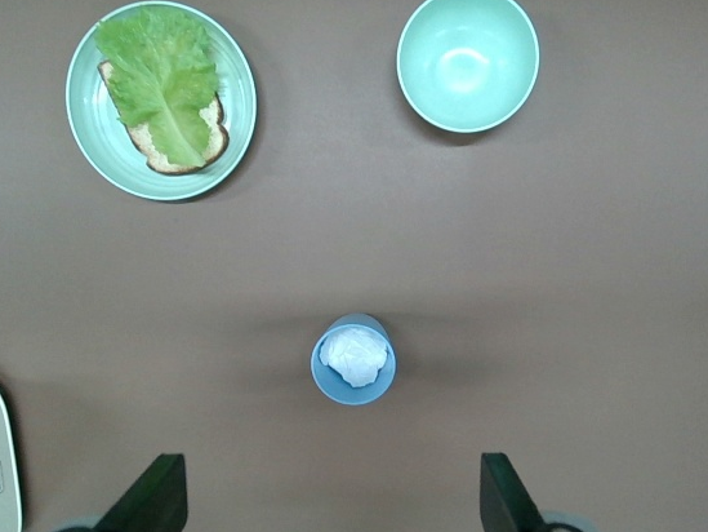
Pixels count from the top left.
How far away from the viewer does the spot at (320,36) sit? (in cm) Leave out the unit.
52.9

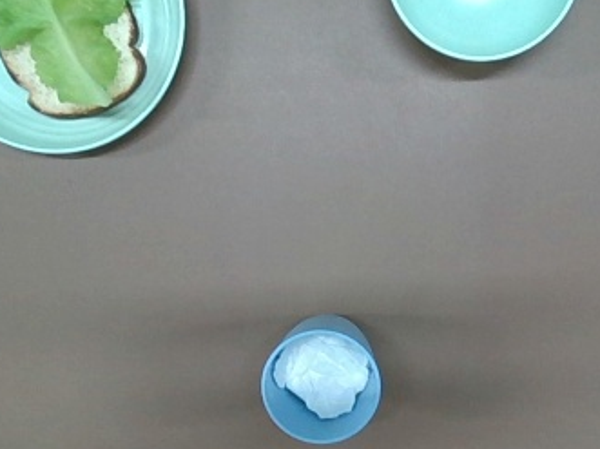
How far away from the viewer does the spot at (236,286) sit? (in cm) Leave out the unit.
56.3

